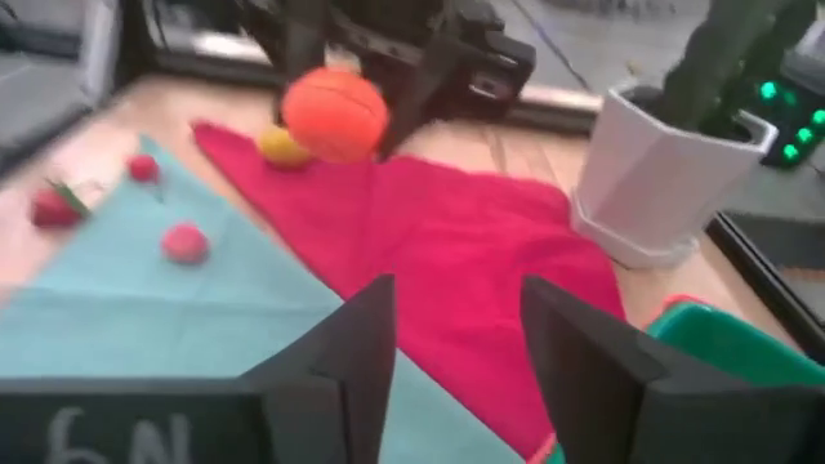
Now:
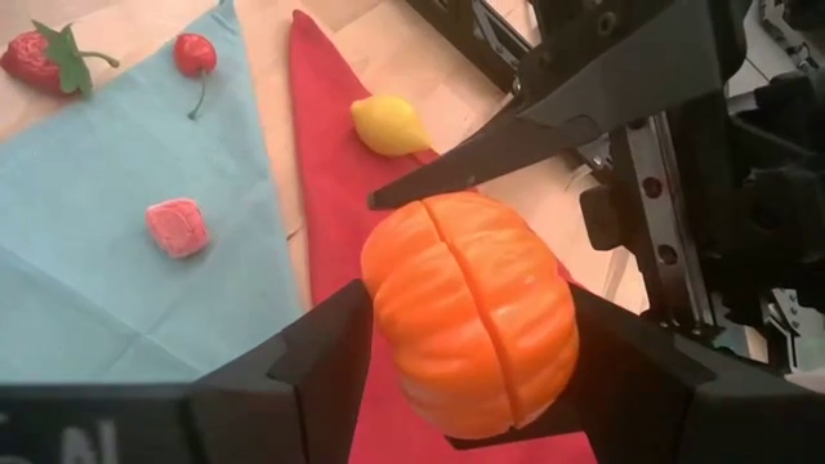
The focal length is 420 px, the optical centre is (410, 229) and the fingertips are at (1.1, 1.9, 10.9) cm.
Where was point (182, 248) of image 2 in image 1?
[193, 250]
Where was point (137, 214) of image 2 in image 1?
[155, 253]
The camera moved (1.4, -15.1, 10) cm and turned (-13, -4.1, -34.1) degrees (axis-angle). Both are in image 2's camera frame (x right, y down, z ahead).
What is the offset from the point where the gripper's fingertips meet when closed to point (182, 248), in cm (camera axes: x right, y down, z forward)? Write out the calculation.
Same point in image 1: (193, 250)
Lens distortion: small
With the camera's turn undone = (193, 250) rotated by (13, 4.1, 34.1) degrees = (273, 41)
Shift in y = 41 - 248 = -207 px
Pixels from centre = 41 - 229 = -188 px
Depth = (focal length * move down - pixels from centre * move ahead) / shift = (420 * (-15.1) - (-188) * 10) / (-207) = (-6342 - (-1880)) / (-207) = -4462 / (-207) = 21.6 cm
Right of the camera = (x - centre x) * depth / focal length = (182 - 410) * 21.6 / 420 = -11.7 cm
Down from the camera = (y - centre y) * depth / focal length = (248 - 229) * 21.6 / 420 = 1.0 cm
From the fingertips = (right, down, depth) - fingertips = (-11.7, 1.0, 21.6) - (1.1, 1.9, 10.9) = (-12.8, -0.9, 10.7) cm
Between the fingers? no
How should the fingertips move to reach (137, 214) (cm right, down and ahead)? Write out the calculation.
Same point in image 1: (155, 253)
Lens distortion: small
With the camera's turn undone = (155, 253) rotated by (13, 4.1, 34.1) degrees = (239, 22)
Shift in y = 22 - 214 = -192 px
Pixels from centre = 22 - 229 = -207 px
Depth = (focal length * move down - pixels from centre * move ahead) / shift = (420 * (-15.1) - (-207) * 10) / (-192) = (-6342 - (-2070)) / (-192) = -4272 / (-192) = 22.2 cm
Right of the camera ≈ -14.6 cm
Down from the camera ≈ -0.8 cm
From the fingertips = (right, down, depth) - fingertips = (-14.6, -0.8, 22.2) - (1.1, 1.9, 10.9) = (-15.7, -2.7, 11.3) cm
Between the fingers? no
